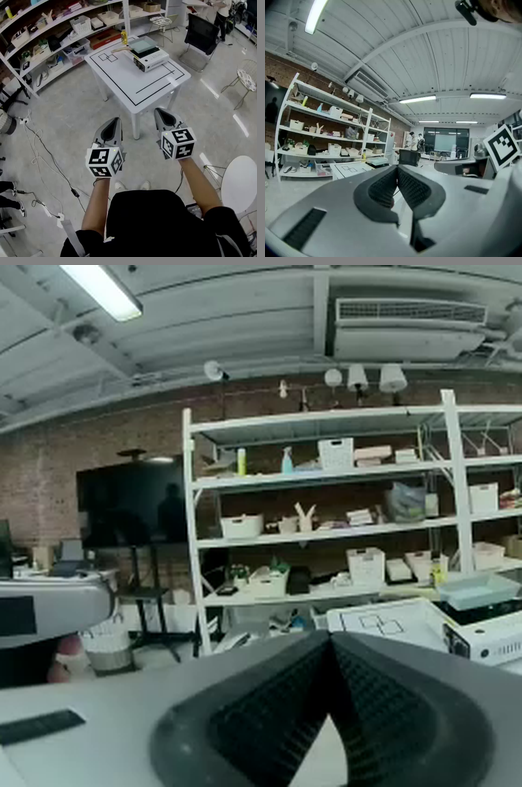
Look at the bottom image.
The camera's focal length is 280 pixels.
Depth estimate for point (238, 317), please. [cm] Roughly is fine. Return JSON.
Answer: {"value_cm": 219}
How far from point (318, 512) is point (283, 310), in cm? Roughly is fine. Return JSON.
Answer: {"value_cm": 188}
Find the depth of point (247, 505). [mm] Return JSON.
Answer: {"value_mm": 2676}
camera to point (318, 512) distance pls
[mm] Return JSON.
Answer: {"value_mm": 2548}
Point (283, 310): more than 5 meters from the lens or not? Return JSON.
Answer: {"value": false}
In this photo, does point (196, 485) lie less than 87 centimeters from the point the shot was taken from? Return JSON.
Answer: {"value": false}
